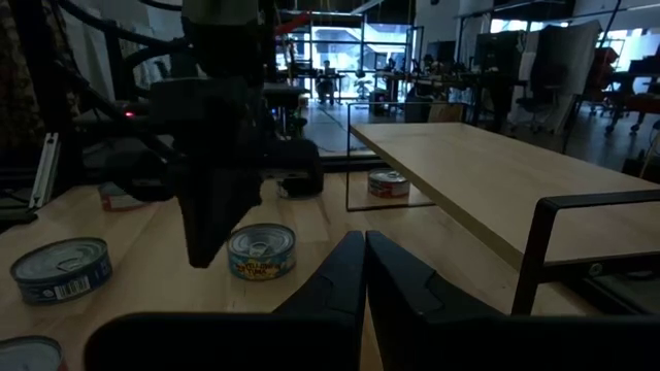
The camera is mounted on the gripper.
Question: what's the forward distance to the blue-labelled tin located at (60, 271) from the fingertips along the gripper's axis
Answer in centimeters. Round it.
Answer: 20

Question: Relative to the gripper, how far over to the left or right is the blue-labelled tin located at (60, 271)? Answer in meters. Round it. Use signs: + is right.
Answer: -0.29

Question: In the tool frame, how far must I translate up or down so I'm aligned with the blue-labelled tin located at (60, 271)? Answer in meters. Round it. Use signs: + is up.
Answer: -0.15

